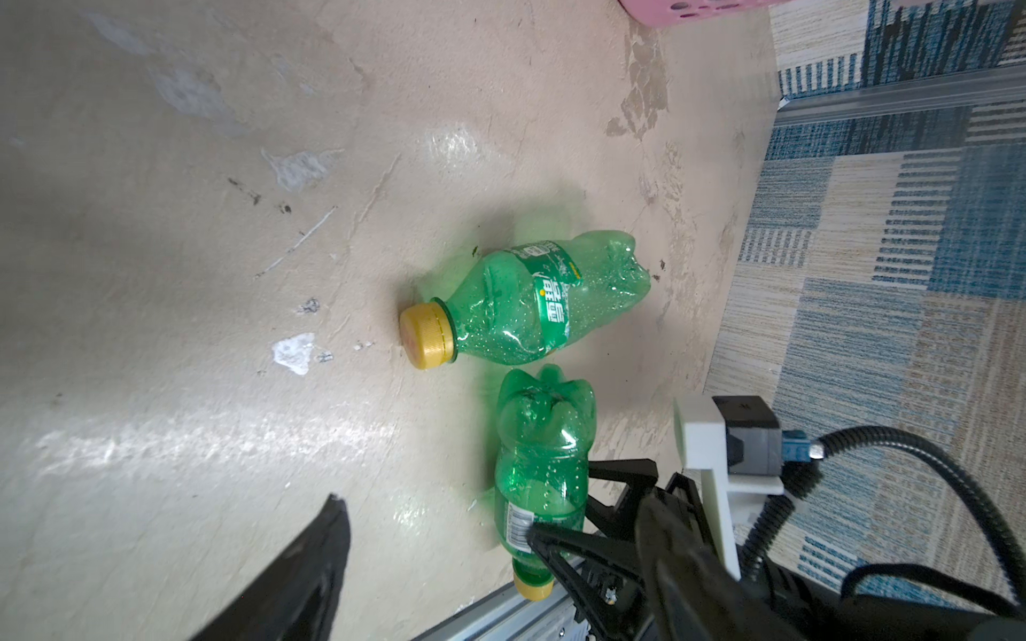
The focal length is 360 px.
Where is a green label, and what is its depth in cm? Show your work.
Pixel: (543, 257)
Edge pixels: (536, 242), (569, 330)
Size in the image = √((569 - 536)² + (330 - 242)²) = 94 px
Real size ≈ 4.8 cm
Depth = focal length × real size / size in the image = 360 × 4.8 / 94 = 18.4 cm
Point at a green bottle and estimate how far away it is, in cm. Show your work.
Pixel: (539, 292)
Edge pixels: (504, 250), (543, 356)
Size in the image = √((543 - 504)² + (356 - 250)²) = 113 px
Real size ≈ 5.7 cm
Depth = focal length × real size / size in the image = 360 × 5.7 / 113 = 18.2 cm
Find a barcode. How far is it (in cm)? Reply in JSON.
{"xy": [518, 517], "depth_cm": 22.1}
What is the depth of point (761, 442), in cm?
18.0
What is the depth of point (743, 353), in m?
0.69
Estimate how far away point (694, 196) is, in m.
0.45
